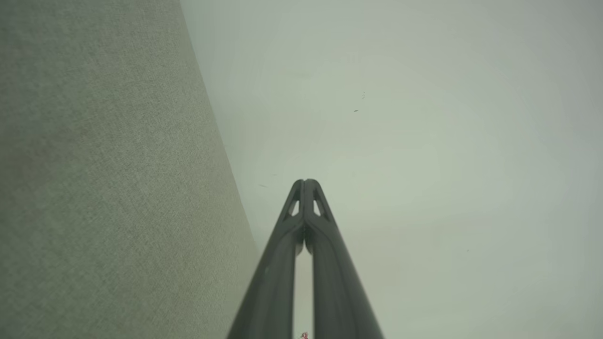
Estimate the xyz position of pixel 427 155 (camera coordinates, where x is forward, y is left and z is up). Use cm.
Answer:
(52.2, -29.2, 1.4)

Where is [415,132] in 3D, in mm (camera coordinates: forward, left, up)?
(497, -253, 64)

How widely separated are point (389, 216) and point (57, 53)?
668mm

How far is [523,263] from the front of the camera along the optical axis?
0.672 m

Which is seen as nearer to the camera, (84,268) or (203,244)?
(84,268)

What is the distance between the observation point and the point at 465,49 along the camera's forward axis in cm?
40.6

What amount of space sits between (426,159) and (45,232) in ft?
1.957

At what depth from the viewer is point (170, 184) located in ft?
0.692

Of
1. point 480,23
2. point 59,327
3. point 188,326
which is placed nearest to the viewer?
point 59,327

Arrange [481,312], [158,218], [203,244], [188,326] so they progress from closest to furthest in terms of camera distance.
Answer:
[158,218]
[188,326]
[203,244]
[481,312]

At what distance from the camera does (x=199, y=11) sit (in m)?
0.399

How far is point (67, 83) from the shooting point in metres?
0.127

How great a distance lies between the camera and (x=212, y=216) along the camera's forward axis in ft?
0.952

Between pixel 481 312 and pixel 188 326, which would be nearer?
pixel 188 326

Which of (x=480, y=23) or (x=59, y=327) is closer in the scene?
(x=59, y=327)

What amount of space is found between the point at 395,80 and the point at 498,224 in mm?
511

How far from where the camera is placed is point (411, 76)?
1.446ft

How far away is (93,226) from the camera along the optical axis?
0.136m

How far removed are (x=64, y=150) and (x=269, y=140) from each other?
1.337 feet

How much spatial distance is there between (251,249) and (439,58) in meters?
0.515

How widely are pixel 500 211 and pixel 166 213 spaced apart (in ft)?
2.472

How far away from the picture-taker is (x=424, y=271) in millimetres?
727

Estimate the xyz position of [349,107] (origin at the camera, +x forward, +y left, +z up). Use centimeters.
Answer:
(47.8, -10.4, 11.2)
